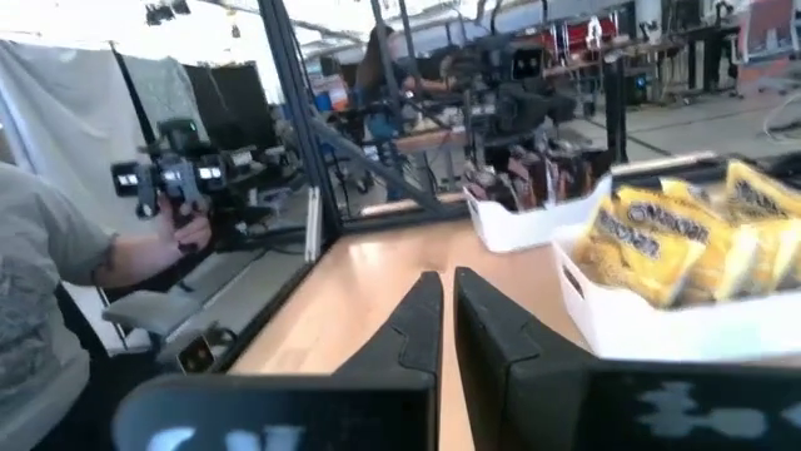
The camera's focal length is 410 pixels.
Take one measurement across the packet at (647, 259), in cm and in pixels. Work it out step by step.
True span ≈ 9.3 cm
Endpoints: (589, 231), (684, 278)
Apparent span = √((684 − 589)² + (278 − 231)²) = 106 px
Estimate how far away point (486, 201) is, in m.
0.581
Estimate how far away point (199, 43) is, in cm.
345.1
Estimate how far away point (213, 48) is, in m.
3.554
